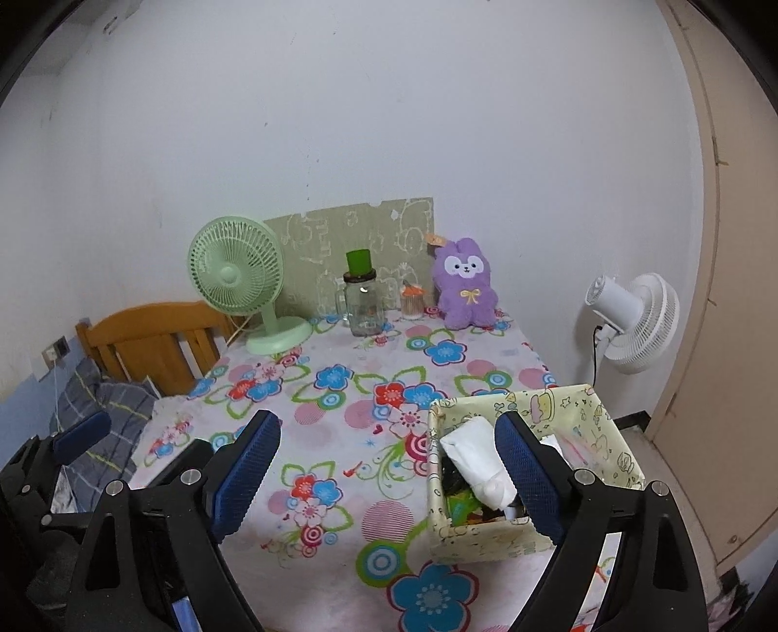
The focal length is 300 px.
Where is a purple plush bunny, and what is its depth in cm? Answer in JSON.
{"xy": [465, 283], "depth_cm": 63.5}
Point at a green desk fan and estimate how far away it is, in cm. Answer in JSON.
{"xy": [241, 277], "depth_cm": 52.4}
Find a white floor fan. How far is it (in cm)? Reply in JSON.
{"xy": [632, 321], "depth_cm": 57.6}
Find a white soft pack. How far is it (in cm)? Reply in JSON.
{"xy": [474, 452], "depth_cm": 24.6}
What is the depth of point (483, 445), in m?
0.255
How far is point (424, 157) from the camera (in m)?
0.619
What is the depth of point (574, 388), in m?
0.292
